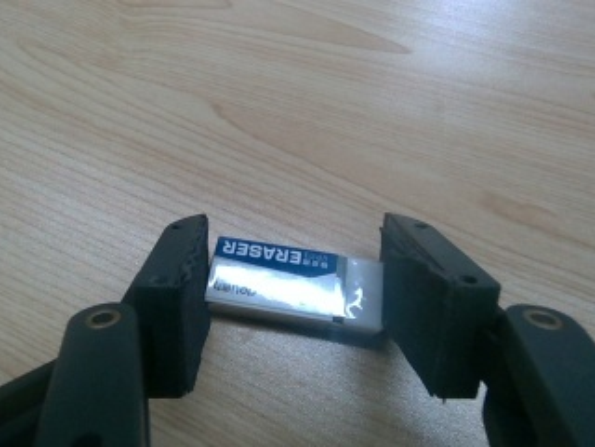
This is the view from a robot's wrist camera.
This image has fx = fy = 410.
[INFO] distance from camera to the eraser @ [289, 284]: 9.5 cm
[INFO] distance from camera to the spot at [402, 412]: 10.0 cm
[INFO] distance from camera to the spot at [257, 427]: 9.5 cm
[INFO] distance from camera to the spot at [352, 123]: 13.6 cm
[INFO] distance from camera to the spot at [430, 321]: 7.3 cm
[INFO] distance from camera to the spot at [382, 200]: 12.4 cm
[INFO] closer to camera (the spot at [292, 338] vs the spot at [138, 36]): the spot at [292, 338]
